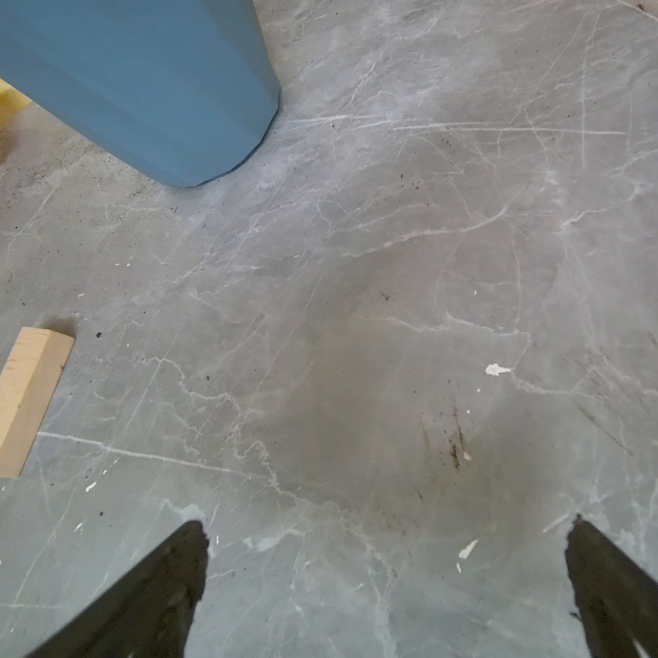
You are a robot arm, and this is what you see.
shift to point the jaws at the blue plant pot @ (124, 74) ... Left: 11.4 centimetres, up: 11.0 centimetres.
forward reach from the gripper tips to the blue plant pot @ (124, 74) ... 13.0 centimetres.
